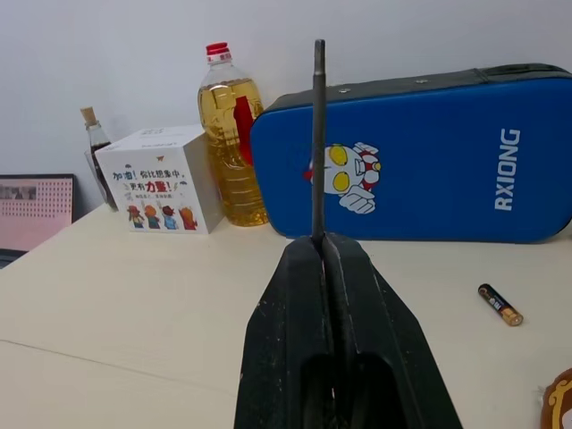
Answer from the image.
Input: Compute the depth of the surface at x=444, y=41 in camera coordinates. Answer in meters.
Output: 0.470 meters.
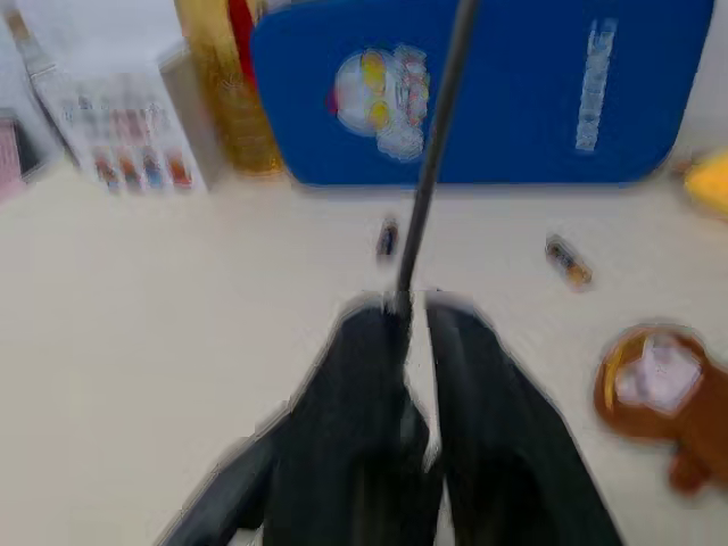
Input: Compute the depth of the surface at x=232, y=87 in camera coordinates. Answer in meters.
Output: 0.491 meters.
